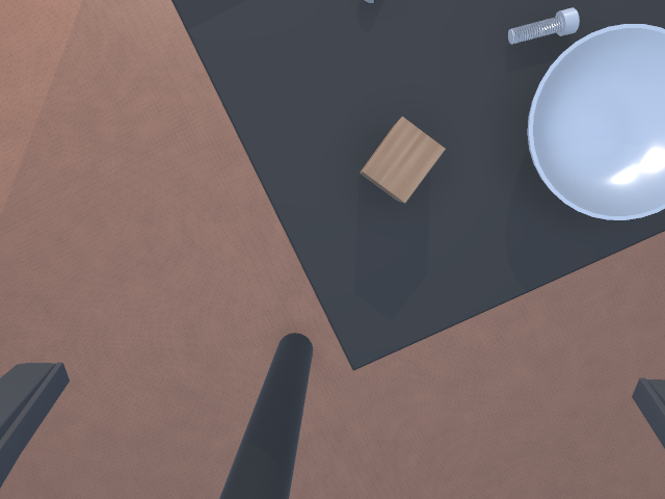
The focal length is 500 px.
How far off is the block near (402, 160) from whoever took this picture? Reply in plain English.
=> I'd estimate 36.2cm.
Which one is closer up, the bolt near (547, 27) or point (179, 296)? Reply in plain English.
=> The bolt near (547, 27) is the nearer one.
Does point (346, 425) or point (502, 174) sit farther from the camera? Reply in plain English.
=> Point (346, 425), it's more distant.
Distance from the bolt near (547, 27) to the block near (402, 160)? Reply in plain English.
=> It's about 16.1cm.
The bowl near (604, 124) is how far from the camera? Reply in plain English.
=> Roughly 40.8cm from the viewpoint.
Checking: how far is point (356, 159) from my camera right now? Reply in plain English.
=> The depth is 41.9cm.
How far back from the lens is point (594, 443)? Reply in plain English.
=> It's roughly 128.5cm from the lens.
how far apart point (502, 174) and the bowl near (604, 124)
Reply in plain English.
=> About 8.9cm, straight-line.
